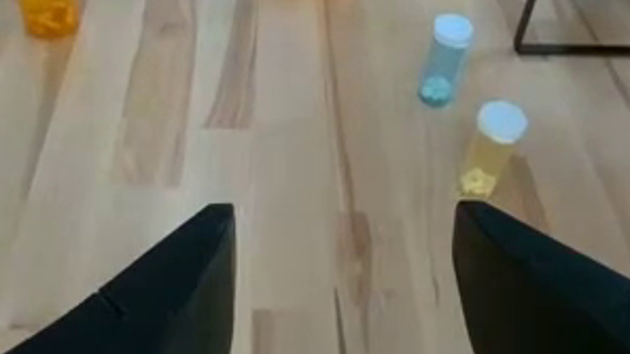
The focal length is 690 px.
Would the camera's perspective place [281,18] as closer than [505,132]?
No

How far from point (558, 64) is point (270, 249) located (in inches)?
10.85

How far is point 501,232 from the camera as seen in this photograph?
9.3cm

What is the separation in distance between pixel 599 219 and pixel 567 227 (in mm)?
24

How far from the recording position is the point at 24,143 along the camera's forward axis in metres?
0.421

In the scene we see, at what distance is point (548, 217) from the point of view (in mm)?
421

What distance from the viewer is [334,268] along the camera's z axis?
385 mm

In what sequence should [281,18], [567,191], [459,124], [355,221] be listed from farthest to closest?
1. [281,18]
2. [459,124]
3. [567,191]
4. [355,221]

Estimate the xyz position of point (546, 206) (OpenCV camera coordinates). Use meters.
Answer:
(0.141, 0.017, 0.427)

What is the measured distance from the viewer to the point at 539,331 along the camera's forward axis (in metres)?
0.081

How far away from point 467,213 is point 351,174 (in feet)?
1.068

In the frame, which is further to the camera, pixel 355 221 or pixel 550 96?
pixel 550 96

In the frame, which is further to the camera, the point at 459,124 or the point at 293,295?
the point at 459,124

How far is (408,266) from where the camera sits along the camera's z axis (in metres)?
0.391

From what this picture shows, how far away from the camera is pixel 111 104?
448mm

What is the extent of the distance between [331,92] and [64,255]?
205 mm

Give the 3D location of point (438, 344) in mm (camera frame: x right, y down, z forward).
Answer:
(63, 85, 362)

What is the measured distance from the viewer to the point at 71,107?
1.453 feet

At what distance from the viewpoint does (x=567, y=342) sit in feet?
0.246

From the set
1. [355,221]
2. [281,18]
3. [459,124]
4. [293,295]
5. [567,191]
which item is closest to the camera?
[293,295]

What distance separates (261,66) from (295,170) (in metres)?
0.098

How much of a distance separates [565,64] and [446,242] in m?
0.204

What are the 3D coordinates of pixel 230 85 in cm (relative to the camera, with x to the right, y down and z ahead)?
(-5.8, -6.3, 47.0)
